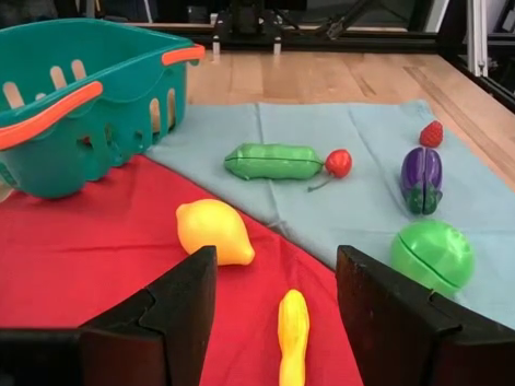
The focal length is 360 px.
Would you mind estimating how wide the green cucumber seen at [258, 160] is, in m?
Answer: 0.031 meters.
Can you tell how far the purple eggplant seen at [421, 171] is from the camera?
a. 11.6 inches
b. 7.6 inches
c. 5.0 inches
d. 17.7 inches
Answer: a
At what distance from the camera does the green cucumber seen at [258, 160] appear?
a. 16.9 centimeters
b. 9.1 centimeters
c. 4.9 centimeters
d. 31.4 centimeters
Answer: d
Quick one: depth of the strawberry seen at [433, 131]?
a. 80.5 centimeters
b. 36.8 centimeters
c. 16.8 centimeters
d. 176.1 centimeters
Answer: b
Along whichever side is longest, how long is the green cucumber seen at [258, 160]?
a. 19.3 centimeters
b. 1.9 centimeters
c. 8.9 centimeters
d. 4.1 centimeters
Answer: c
